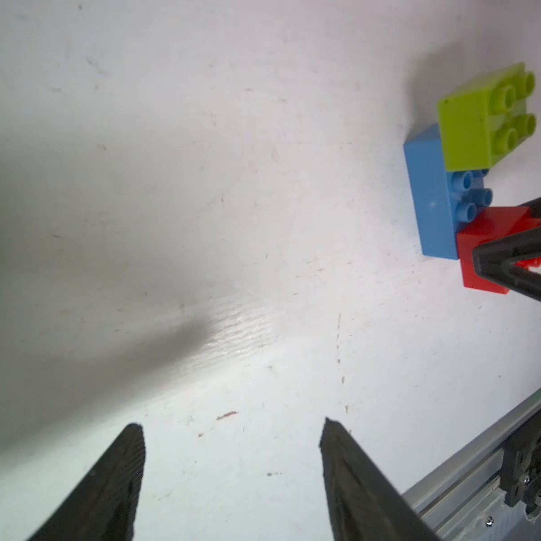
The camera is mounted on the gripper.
[request] vertical offset, wrist-cam image, gripper line to the blue brick at x=449, y=196
(Unit: inches) A rough figure will do. Just the number. Positive means up.
[reply] 2
[request] Estimate the straight-line distance from the gripper tips to the lime green brick at x=485, y=122. (Unit: inches) A rough figure will do. Just the number.
[reply] 6
[request] Along the approach axis only, how far from the fingertips to the blue brick at x=449, y=196? (Unit: inches) A rough figure will do. Just the number.
[reply] 3
